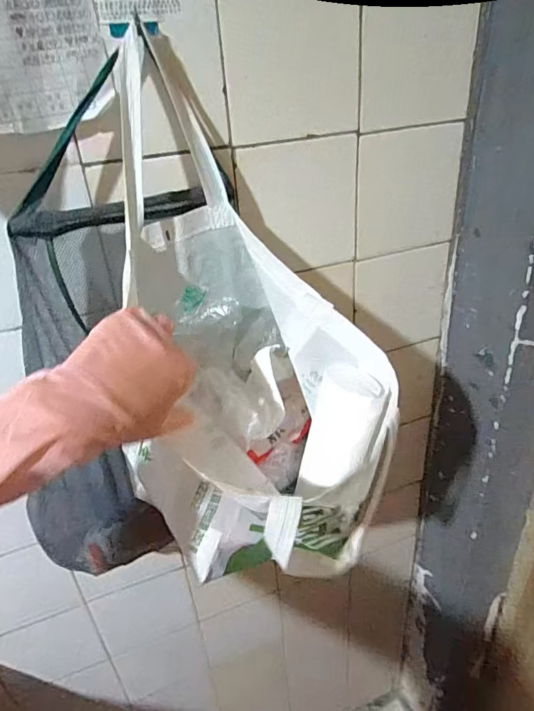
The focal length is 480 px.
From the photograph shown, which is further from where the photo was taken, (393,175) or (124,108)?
(393,175)

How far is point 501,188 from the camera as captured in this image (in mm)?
596

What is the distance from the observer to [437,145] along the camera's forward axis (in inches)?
23.46

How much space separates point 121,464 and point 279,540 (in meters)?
0.249

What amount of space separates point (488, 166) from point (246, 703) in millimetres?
1402

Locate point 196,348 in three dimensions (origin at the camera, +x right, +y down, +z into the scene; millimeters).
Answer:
(-74, -8, 503)

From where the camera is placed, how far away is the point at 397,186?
1.989 feet

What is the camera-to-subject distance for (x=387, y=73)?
53.1 cm

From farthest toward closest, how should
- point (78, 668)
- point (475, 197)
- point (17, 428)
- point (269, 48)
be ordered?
point (78, 668)
point (475, 197)
point (269, 48)
point (17, 428)

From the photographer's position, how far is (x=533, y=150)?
1.778 ft

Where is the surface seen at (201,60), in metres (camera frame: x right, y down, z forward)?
(-0.062, -0.283, 0.461)

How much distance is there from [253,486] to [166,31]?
1.404 feet

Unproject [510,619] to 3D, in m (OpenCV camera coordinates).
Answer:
(0.523, 0.566, 1.031)

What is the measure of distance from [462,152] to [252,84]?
0.985 ft

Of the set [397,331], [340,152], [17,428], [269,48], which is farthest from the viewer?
[397,331]

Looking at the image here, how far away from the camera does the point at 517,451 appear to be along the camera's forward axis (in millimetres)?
775

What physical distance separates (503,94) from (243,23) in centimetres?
31.4

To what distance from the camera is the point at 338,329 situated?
1.502ft

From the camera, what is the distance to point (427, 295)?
0.712 m

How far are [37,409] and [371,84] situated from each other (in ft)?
1.593

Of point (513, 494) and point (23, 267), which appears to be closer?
point (23, 267)

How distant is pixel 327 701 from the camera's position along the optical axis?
133.5cm

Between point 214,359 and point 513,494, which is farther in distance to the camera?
point 513,494
